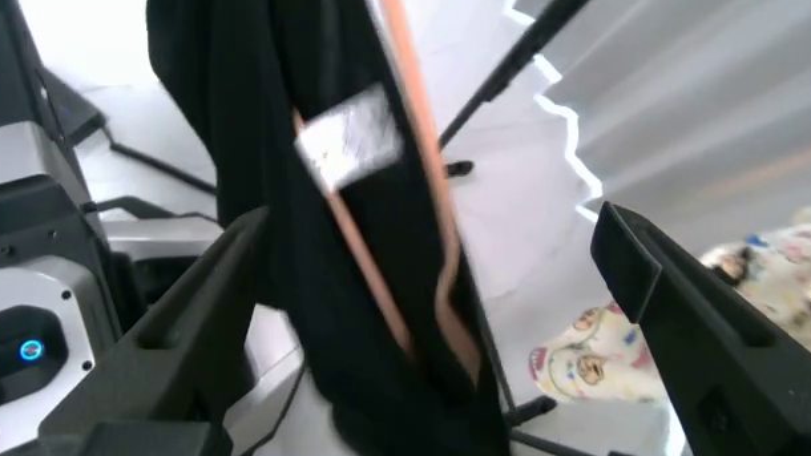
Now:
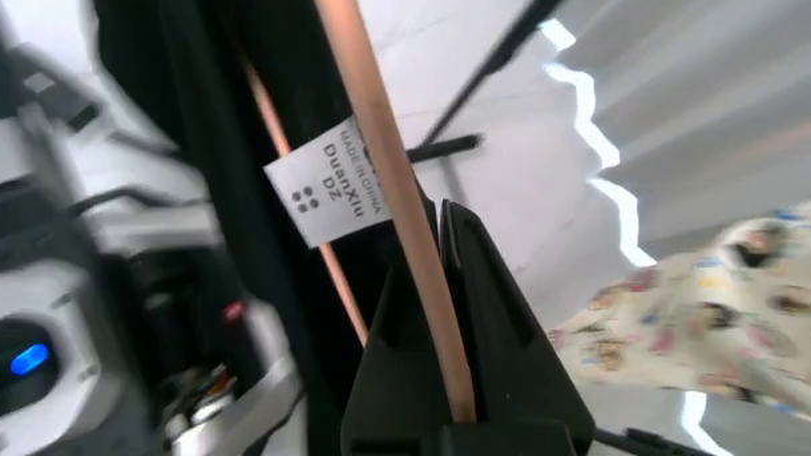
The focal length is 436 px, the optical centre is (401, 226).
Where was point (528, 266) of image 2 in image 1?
[517, 290]
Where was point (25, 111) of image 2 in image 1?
[43, 115]
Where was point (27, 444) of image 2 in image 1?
[17, 437]
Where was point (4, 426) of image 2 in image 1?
[0, 416]
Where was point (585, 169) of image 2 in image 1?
[574, 198]
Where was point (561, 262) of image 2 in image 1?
[549, 288]
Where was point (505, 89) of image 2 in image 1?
[498, 119]
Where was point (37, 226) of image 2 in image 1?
[46, 224]
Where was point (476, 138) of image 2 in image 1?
[469, 165]
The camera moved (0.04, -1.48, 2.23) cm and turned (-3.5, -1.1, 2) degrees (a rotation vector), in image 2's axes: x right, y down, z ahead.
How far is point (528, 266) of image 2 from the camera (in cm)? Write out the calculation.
Same point in image 1: (517, 290)
Lens distortion: small
With the camera's turn undone = (517, 290) rotated by (3.5, 1.1, -2) degrees = (527, 259)
Disparity in y = 259 − 266 = -7 px, too small to triangulate
Depth ≈ 124.6 cm
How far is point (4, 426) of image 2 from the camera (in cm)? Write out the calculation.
Same point in image 1: (0, 416)
Lens distortion: small
With the camera's turn undone = (0, 416) rotated by (3.5, 1.1, -2) degrees = (31, 395)
Disparity in y = 395 − 426 = -31 px
Pixels from centre = 395 − 226 = 169 px
Depth = (focal length × move down − pixels from centre × move ahead) ÷ disparity = (436 × (-1.48) − 169 × 2.23) ÷ (-31) = (-645.28 − 376.87) ÷ (-31) = -1022.15 ÷ (-31) = 33.0 cm
